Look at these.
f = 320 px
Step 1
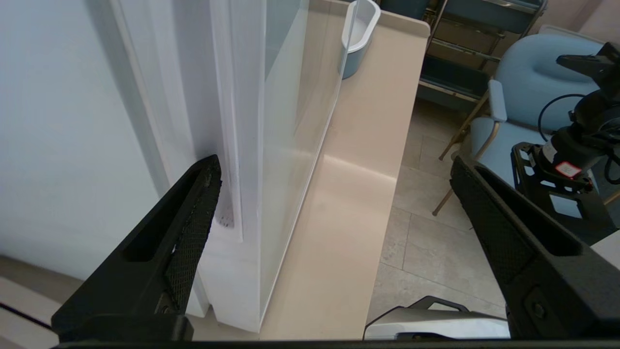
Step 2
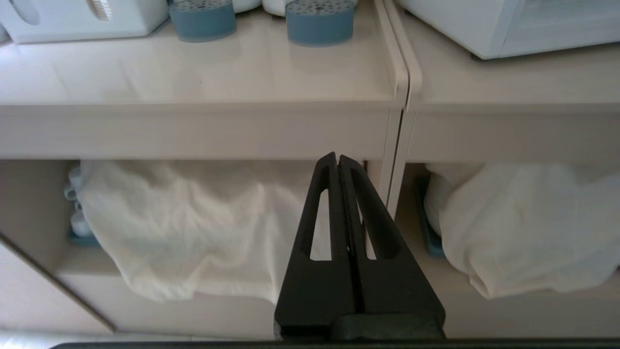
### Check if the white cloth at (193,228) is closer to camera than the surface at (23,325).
yes

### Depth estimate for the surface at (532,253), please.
70 cm

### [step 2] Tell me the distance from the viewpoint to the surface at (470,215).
67 cm

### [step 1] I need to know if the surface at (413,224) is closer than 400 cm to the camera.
yes

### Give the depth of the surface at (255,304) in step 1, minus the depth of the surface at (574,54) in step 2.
-23 cm

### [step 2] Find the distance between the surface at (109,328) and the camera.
104 cm

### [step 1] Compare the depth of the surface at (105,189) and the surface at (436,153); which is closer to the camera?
the surface at (105,189)

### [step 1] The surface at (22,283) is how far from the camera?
30 cm

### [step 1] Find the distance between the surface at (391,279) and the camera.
142 cm

